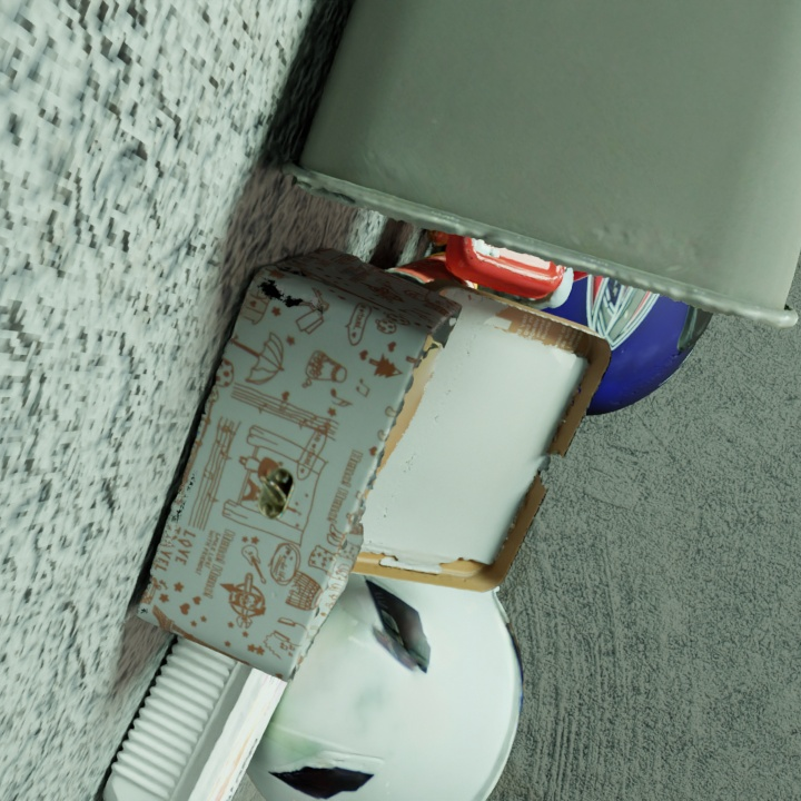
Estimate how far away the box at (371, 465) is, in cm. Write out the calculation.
Opposite edges: (425, 285), (281, 680)
Real size ≈ 21.9 cm
Size in the image = √((425 - 281)² + (680 - 285)²) = 420 px
Focal length ≈ 1020 px
Distance = focal length · real size / size in the image = 1020 · 21.9 / 420 = 53.2 cm
